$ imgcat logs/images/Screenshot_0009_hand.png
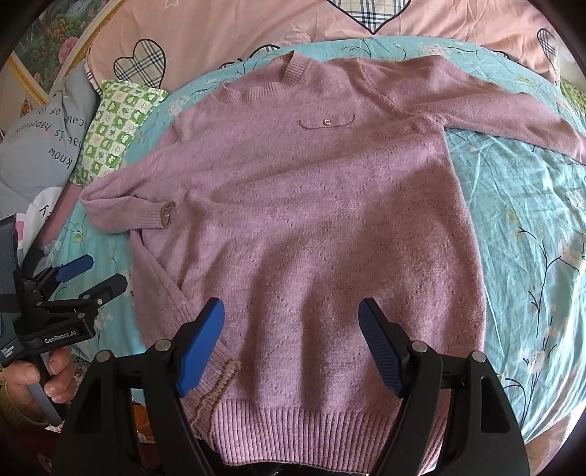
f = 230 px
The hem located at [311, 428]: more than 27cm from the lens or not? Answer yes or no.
No
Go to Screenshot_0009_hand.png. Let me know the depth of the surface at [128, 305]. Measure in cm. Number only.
23.0
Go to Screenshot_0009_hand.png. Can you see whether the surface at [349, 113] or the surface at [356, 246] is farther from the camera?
surface at [349, 113]
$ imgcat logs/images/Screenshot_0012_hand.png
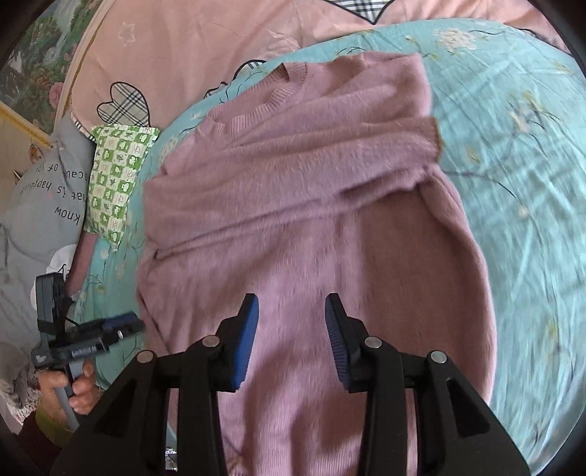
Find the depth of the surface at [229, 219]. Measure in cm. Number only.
22.9
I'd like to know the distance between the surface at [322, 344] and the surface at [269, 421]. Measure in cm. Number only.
8.8
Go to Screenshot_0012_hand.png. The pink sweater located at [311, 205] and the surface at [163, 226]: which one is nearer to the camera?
pink sweater located at [311, 205]
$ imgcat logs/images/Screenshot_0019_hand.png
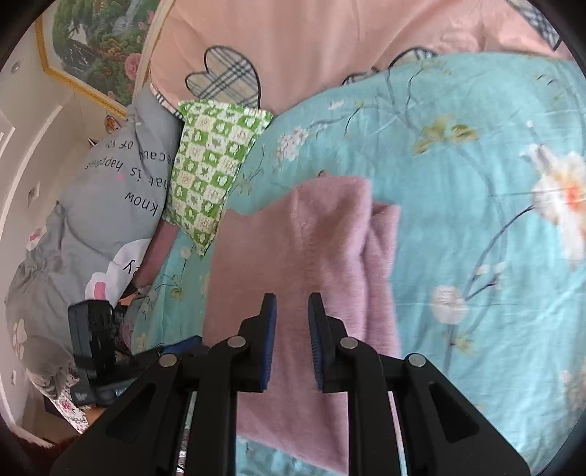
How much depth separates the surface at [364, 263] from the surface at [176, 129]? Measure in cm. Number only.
32.7
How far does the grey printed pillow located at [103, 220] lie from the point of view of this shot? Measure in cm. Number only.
39.8
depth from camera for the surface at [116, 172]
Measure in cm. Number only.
43.1
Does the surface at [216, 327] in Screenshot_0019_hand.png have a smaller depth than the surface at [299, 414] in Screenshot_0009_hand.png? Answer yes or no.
No
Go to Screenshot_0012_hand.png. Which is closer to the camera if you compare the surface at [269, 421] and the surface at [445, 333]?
surface at [445, 333]
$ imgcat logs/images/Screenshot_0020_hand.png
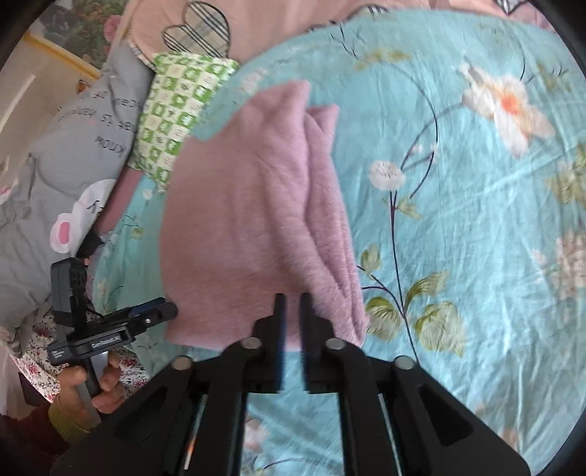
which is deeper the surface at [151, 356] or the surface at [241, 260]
surface at [151, 356]
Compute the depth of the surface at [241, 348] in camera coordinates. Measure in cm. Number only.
7.6
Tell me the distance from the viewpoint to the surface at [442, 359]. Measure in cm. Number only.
11.4
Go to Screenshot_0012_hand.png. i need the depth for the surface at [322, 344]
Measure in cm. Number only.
16.8
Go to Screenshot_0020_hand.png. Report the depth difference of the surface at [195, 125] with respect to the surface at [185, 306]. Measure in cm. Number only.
21.1
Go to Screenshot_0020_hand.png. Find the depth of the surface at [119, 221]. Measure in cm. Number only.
49.4
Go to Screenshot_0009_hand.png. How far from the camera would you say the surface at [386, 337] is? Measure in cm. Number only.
7.7
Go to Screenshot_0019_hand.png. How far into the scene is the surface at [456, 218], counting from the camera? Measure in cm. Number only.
16.0
